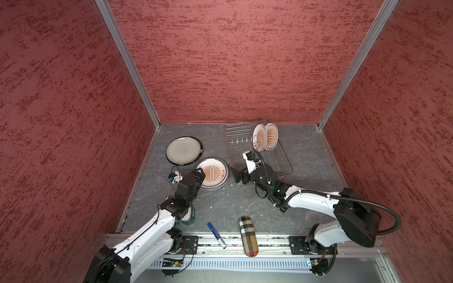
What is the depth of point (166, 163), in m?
1.022
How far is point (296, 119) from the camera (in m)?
1.261
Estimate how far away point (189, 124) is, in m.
1.261
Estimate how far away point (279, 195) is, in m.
0.645
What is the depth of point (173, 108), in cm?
118.7
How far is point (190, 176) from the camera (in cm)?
67.8
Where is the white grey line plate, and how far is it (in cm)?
(185, 150), 105.7 cm
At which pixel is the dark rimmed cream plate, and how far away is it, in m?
(182, 151), 1.056 m
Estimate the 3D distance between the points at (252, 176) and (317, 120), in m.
0.833
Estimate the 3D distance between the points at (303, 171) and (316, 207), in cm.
50.6
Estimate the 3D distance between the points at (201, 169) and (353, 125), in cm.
87.2
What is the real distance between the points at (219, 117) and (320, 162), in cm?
73.6
